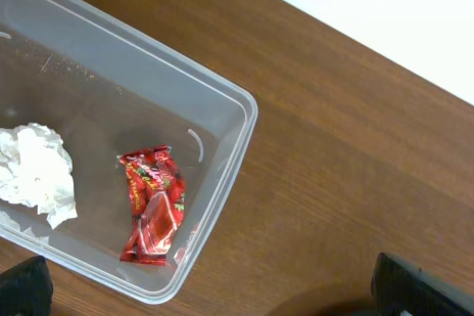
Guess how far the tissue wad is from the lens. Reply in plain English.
Approximately 295 mm.
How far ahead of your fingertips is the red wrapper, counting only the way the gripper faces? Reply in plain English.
Roughly 207 mm ahead of the tips.
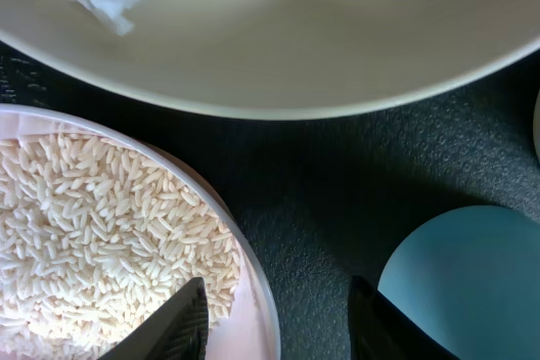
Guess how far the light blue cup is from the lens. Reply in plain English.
Approximately 95 mm.
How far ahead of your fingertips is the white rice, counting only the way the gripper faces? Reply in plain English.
Roughly 14 mm ahead of the tips.
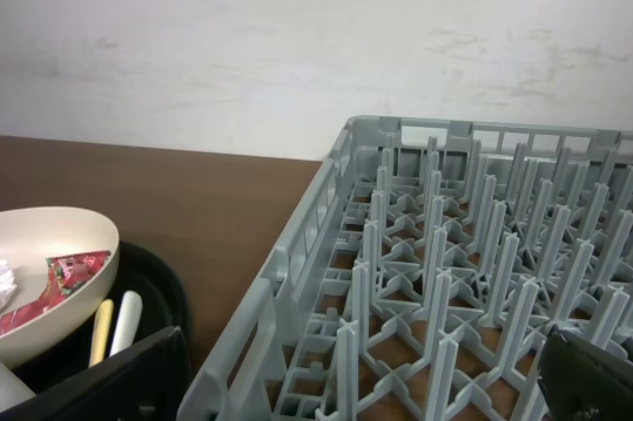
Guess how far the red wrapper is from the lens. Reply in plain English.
Approximately 330 mm.
